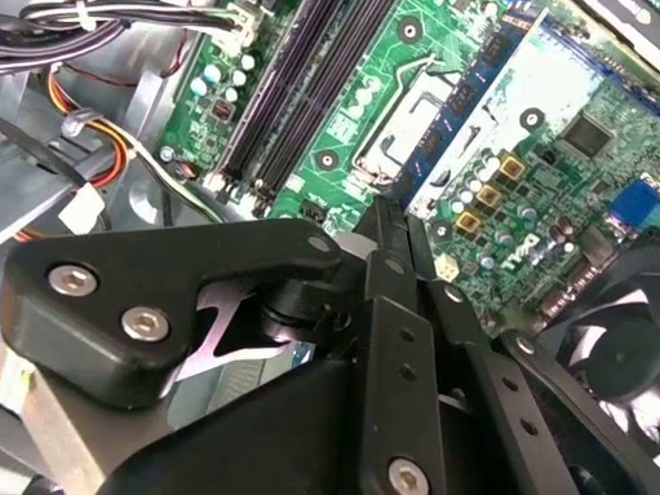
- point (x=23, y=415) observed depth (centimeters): 7.8
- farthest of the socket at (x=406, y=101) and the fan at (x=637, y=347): socket
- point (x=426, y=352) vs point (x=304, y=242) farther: point (x=304, y=242)
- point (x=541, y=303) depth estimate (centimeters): 30.6
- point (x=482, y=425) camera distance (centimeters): 8.6
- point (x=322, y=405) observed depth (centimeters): 8.0
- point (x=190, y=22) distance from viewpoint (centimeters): 20.7
